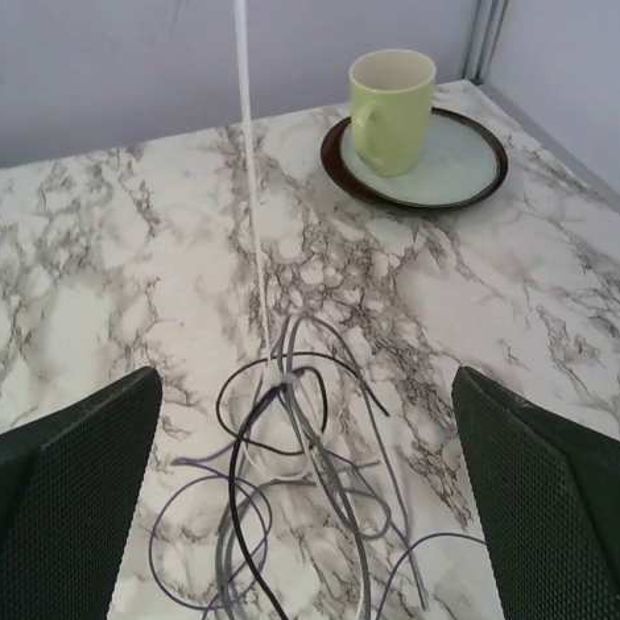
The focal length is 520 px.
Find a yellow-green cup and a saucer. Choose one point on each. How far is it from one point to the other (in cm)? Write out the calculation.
Yellow-green cup: at (399, 78), depth ≈ 52.0 cm
Saucer: at (463, 165), depth ≈ 56.0 cm
Offset across the image ≈ 10.8 cm
Depth offset = 56.0 - 52.0 = 4.0 cm
Total distance = √(offset across the image² + depth offset²) = √(10.8² + 4.0²) = 11.5 cm
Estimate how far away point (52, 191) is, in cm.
58.0
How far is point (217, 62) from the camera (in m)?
0.65
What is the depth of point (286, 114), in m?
0.68
